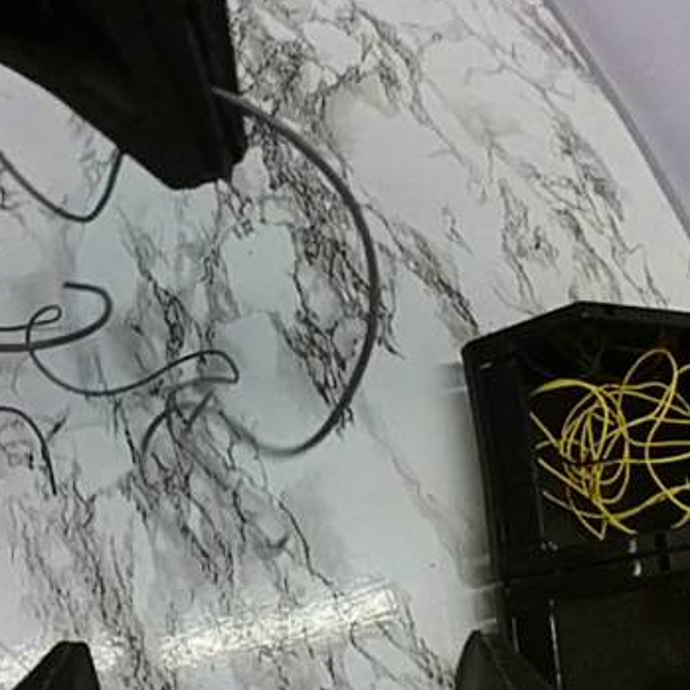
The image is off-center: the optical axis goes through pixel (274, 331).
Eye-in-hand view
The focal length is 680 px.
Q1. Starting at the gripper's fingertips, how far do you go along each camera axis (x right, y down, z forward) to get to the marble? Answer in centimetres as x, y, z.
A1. [1.3, 6.6, 20.0]

